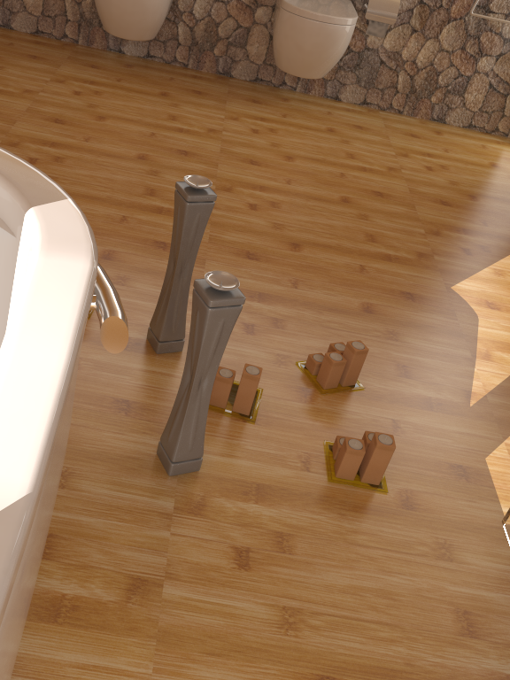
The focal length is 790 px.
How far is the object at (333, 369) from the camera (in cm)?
209.9
